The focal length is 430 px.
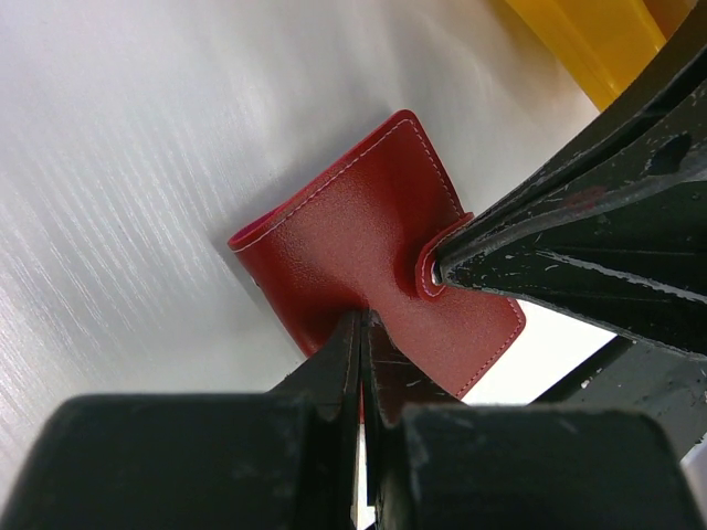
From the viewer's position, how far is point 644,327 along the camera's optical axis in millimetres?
123

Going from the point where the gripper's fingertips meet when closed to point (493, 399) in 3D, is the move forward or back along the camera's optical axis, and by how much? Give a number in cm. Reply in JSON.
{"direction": "forward", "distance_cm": 5.8}

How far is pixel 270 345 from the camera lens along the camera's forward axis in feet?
0.491

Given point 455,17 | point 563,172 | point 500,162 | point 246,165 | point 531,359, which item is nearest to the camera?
point 563,172

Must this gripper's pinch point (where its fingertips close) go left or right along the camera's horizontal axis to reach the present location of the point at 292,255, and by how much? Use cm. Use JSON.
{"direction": "left", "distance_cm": 2.2}

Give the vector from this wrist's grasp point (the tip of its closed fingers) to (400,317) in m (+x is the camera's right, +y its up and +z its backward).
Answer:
(0.014, 0.001, -0.006)

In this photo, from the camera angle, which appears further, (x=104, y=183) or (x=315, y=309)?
(x=315, y=309)

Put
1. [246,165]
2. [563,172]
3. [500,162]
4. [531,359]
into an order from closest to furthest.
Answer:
[563,172], [246,165], [500,162], [531,359]

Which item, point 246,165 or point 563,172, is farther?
point 246,165

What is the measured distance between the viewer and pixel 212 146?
130mm

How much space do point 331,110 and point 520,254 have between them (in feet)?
0.253

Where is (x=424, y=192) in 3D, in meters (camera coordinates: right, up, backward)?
(0.023, 0.026, -0.153)

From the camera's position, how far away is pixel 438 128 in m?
0.166

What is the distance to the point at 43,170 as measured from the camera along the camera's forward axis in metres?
0.112

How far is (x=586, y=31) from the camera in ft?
0.485

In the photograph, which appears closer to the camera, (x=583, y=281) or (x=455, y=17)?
(x=583, y=281)

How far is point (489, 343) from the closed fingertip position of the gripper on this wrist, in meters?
0.062

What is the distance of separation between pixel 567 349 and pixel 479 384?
0.198 feet

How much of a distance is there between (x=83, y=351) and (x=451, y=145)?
5.70 inches

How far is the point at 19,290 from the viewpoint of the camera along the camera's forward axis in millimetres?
114

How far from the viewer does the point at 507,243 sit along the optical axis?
0.411ft

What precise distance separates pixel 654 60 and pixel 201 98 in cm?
11.9

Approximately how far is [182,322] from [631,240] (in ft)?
0.431

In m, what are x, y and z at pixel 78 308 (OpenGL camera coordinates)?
(-0.079, -0.012, -0.121)

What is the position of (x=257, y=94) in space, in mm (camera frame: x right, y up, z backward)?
(-31, 53, -133)

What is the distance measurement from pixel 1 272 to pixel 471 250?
131mm

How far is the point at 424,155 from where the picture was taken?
0.494 feet
